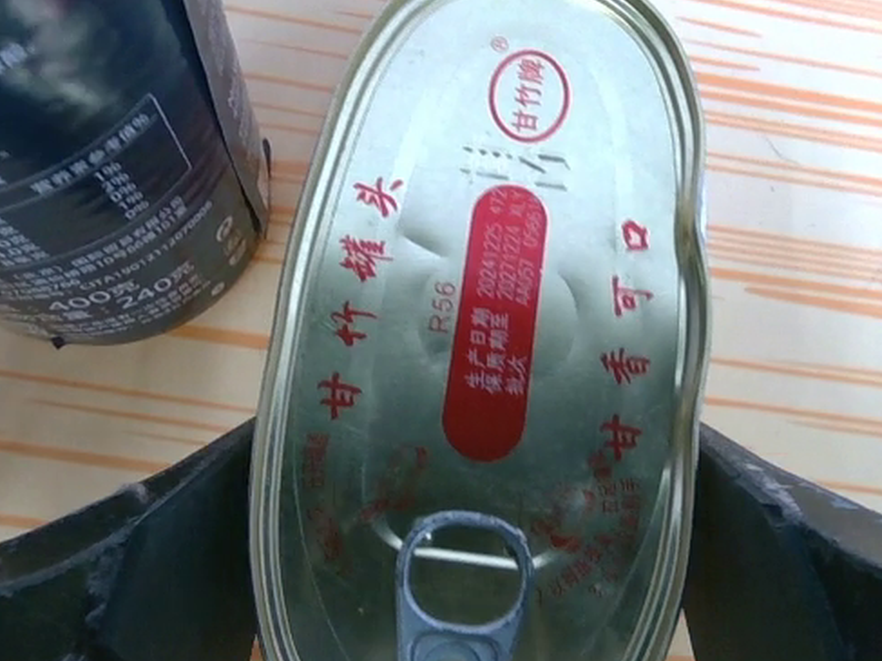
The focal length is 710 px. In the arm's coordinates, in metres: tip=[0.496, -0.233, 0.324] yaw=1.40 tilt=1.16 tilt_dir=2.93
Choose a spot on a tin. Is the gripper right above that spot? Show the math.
Tin: pixel (482, 395)
Going straight down, the gripper lands at: (469, 426)
Error right in the picture ≈ 0.000 m
Error up in the picture ≈ 0.000 m
Picture right, in the arm's axes = (cos(yaw), sin(yaw)) = (cos(1.40), sin(1.40)) = (0.170, 0.985)
Picture up, in the arm's axes = (-sin(yaw), cos(yaw)) = (-0.985, 0.170)
Move = error right · picture right + error up · picture up = 0.000 · (0.170, 0.985) + 0.000 · (-0.985, 0.170) = (0.000, 0.000) m
Target = tip + move = (0.496, -0.233) + (0.000, 0.000) = (0.496, -0.233) m
Length of the move = √(0.000² + 0.000²) = 0.000 m
Lined up (within 0.02 m)? 0.000 < 0.02, so yes
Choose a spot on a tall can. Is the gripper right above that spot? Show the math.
Tall can: pixel (80, 154)
Going straight down, the gripper lands at: (469, 426)
Error right in the picture ≈ -0.053 m
Error up in the picture ≈ 0.023 m
Picture right, in the arm's axes = (cos(yaw), sin(yaw)) = (cos(1.40), sin(1.40)) = (0.170, 0.985)
Picture up, in the arm's axes = (-sin(yaw), cos(yaw)) = (-0.985, 0.170)
Move = error right · picture right + error up · picture up = -0.053 · (0.170, 0.985) + 0.023 · (-0.985, 0.170) = (-0.032, -0.048) m
Target = tip + move = (0.496, -0.233) + (-0.032, -0.048) = (0.464, -0.281) m
Length of the move = √((-0.032)² + (-0.048)²) = 0.058 m
Lined up (within 0.02 m)? 0.058 ≥ 0.02, so no
